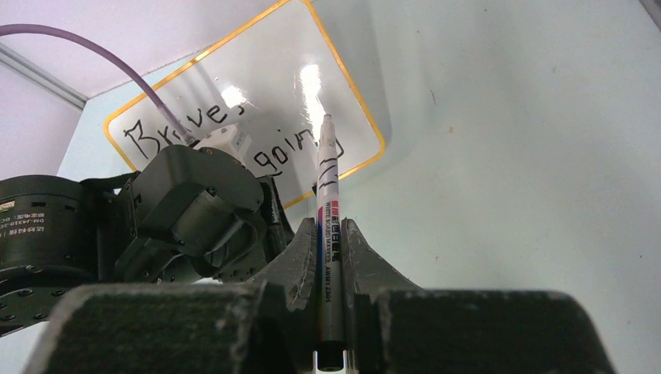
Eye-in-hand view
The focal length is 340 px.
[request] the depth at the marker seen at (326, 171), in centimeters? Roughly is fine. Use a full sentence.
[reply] From where the picture was taken, the marker seen at (326, 171) is about 15 cm away.
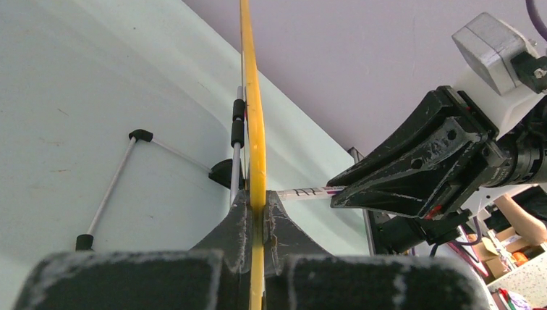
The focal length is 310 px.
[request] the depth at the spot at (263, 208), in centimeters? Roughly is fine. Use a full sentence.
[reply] From where the picture was taken, the spot at (263, 208) is about 12 cm away.
